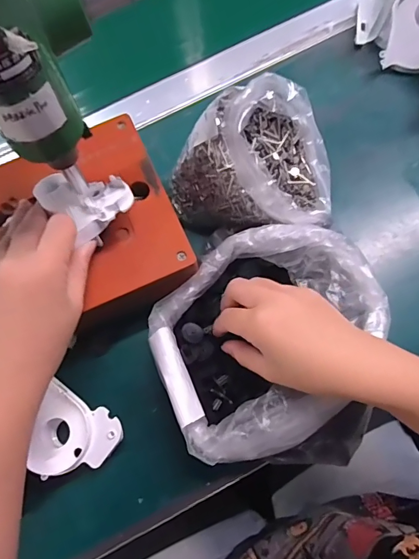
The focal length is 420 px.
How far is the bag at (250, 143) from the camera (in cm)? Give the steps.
Edge pixels: (170, 182), (331, 182)
Actual size ≈ 13.7 cm
Apparent size = 331 - 170 = 161 px
Depth = focal length * actual size / apparent size = 420 * 13.7 / 161 = 35.7 cm
